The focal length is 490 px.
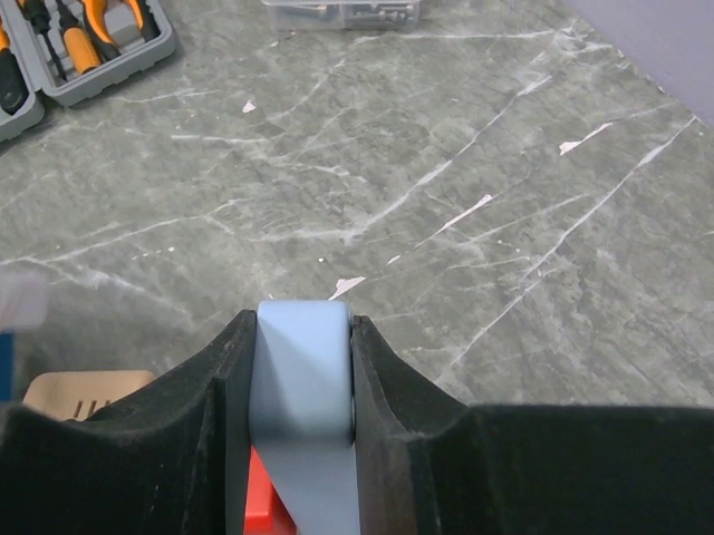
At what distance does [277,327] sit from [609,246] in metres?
0.284

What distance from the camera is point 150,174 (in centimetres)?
38.3

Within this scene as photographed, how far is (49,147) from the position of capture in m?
0.399

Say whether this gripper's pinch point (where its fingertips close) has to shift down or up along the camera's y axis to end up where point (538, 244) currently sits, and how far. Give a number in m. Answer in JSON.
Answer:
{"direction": "up", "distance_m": 0.034}

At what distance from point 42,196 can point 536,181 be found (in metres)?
0.391

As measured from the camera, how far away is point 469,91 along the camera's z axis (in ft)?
1.282

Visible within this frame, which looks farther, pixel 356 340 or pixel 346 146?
pixel 346 146

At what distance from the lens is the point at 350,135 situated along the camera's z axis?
15.10 inches

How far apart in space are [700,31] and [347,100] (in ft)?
0.807

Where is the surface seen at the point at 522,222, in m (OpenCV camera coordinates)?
(0.117, -0.032, 0.350)

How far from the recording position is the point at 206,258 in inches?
13.99

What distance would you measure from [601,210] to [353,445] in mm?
297

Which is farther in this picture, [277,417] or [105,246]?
[105,246]

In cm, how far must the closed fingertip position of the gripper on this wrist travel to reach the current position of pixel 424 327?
19.2

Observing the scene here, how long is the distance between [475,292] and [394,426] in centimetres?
27.5

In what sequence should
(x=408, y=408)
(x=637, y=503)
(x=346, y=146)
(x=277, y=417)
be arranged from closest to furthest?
(x=637, y=503), (x=408, y=408), (x=277, y=417), (x=346, y=146)

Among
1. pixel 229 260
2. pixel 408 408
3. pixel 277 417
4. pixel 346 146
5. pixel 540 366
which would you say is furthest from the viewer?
pixel 346 146

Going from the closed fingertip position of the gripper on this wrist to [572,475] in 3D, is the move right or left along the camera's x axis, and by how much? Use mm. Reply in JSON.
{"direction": "right", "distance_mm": 30}

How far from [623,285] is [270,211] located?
9.87 inches

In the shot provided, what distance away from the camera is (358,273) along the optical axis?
1.131 ft

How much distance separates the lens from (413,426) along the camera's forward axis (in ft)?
0.230

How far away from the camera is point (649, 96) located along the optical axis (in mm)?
379

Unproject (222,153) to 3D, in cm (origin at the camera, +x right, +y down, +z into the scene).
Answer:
(-10.9, -9.3, 38.6)

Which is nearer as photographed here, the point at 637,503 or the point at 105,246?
the point at 637,503

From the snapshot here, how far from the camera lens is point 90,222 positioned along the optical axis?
1.218 ft

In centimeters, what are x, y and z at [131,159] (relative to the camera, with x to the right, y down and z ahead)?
(-18.8, -8.9, 38.9)

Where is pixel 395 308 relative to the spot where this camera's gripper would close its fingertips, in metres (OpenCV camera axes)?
(0.041, 0.010, 0.186)
